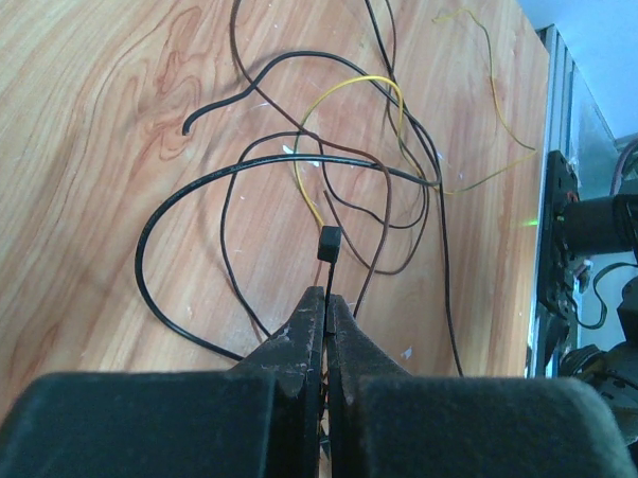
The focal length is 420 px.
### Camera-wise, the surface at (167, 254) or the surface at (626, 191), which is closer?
surface at (167, 254)

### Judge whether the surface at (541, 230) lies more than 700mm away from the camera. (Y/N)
N.

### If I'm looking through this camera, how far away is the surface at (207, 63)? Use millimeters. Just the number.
205

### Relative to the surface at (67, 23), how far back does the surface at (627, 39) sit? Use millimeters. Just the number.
405

